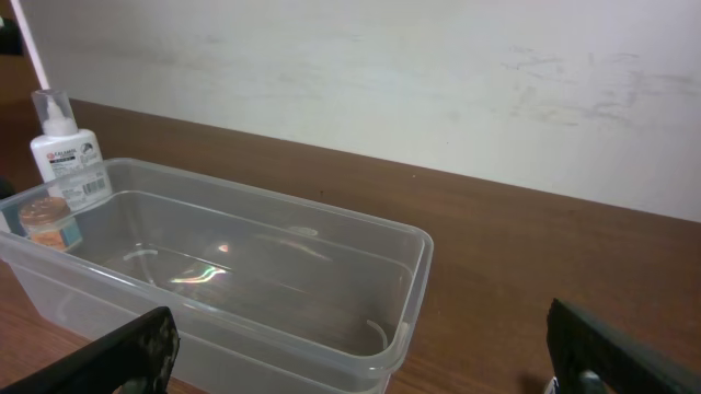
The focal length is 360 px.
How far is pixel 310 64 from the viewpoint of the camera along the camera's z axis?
62.8 centimetres

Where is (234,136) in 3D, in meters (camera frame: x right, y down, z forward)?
(-0.229, -0.121, 0.723)

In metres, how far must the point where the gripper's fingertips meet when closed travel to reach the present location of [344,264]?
0.217

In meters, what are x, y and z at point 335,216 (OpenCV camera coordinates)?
(-0.009, 0.017, 0.291)

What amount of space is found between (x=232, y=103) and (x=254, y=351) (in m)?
0.624

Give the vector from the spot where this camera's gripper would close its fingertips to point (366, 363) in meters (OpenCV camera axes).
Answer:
(0.009, 0.047, 0.078)

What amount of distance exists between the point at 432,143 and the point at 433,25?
0.186 m

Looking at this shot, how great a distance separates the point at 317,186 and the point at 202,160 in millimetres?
217

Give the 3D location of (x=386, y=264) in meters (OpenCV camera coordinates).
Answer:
(0.032, 0.056, 0.292)

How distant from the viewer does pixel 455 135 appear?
0.592 meters

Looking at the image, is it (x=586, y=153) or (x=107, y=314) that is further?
(x=586, y=153)

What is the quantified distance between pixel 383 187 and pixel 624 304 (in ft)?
1.076

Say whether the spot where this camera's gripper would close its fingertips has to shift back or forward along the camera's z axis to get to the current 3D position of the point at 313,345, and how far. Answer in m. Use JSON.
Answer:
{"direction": "forward", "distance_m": 0.086}

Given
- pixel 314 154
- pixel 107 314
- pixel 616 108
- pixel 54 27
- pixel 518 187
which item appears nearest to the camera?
pixel 107 314

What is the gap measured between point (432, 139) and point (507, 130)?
0.119 meters

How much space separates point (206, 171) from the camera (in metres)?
0.577

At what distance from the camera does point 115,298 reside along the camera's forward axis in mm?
239

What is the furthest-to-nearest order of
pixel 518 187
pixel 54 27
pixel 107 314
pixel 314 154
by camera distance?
1. pixel 54 27
2. pixel 314 154
3. pixel 518 187
4. pixel 107 314

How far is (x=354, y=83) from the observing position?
61.5 centimetres

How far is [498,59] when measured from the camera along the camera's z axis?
517mm

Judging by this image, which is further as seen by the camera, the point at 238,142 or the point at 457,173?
the point at 238,142

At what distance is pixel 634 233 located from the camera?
0.484 metres

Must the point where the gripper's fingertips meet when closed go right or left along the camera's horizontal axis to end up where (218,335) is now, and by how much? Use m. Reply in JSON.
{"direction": "left", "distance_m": 0.076}

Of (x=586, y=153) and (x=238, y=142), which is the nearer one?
(x=586, y=153)

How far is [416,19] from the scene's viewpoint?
0.534 metres

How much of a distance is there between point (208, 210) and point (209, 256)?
5.8 centimetres

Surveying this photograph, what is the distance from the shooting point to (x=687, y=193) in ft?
1.664
